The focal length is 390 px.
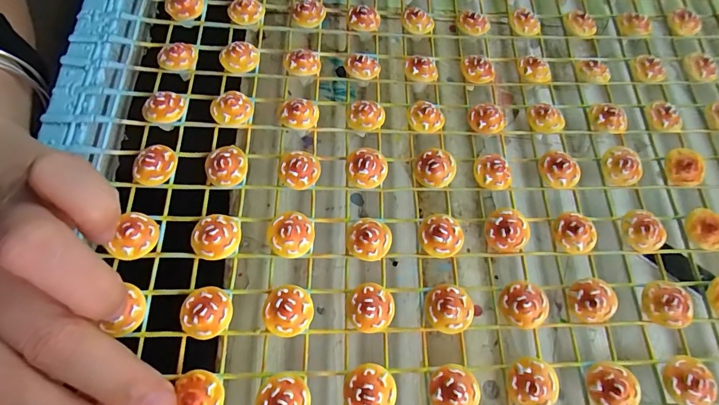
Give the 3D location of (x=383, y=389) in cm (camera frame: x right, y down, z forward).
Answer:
(0.9, 7.1, 15.6)

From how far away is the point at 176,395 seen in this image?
15.0 centimetres

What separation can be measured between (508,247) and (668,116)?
0.382ft

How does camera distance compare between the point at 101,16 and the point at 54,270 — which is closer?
the point at 54,270

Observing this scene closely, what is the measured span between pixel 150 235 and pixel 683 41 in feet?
1.024

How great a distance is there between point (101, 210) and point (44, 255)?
2.2cm

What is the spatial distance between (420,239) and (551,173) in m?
0.075

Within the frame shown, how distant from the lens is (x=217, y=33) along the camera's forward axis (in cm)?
21.9

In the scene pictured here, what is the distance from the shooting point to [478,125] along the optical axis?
0.657 ft

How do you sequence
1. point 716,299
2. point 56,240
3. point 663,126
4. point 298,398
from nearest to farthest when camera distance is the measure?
point 56,240 → point 298,398 → point 716,299 → point 663,126

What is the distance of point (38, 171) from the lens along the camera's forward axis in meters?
0.122

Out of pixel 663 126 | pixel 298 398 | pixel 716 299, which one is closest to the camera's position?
pixel 298 398

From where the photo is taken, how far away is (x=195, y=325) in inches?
6.18

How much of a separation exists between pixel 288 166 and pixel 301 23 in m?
0.089

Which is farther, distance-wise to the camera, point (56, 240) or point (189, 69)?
point (189, 69)

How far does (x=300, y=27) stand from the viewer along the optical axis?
21.5 cm

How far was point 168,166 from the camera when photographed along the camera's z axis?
0.582ft

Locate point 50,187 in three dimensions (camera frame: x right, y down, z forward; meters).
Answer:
(-0.097, -0.005, 0.123)

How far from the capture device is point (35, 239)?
0.358 ft

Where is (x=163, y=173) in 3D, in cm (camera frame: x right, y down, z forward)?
(-8.8, -1.4, 17.7)

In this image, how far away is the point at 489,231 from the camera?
18.3 centimetres

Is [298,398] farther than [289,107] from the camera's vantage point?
No

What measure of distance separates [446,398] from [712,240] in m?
0.146
